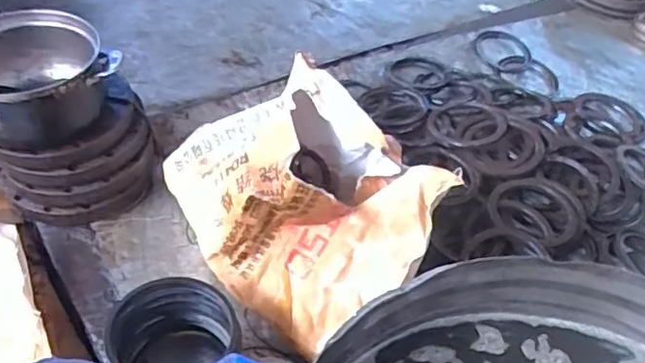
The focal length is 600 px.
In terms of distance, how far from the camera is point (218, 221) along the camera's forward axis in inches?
33.68

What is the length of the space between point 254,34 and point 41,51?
1.740ft

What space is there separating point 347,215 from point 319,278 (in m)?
0.098

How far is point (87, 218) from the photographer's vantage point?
3.165ft

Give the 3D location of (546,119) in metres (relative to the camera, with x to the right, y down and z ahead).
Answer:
(0.434, -0.119, 1.162)

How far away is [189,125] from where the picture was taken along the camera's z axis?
1128mm

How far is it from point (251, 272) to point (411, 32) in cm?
82.8

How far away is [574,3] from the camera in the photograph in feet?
4.722

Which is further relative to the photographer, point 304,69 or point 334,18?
point 334,18

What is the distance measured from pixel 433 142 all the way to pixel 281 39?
1.625 ft

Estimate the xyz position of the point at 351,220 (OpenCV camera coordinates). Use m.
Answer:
(0.042, 0.054, 0.850)

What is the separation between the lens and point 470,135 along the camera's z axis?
1068mm

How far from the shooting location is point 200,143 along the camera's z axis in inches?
37.53

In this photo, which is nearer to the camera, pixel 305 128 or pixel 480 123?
pixel 305 128

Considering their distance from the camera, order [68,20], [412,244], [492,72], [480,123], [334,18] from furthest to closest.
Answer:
[334,18] → [492,72] → [480,123] → [68,20] → [412,244]

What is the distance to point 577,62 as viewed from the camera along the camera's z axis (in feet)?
4.585

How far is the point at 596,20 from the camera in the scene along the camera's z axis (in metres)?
1.438

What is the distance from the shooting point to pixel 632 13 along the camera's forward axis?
1.416 m

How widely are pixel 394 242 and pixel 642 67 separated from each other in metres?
0.919

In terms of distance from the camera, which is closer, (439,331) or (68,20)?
(439,331)

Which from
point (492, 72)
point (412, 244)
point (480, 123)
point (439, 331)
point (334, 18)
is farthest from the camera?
point (334, 18)

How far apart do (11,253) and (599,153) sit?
96.1cm

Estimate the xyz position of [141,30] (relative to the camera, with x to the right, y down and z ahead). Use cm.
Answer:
(-42.1, -35.3, 141.4)
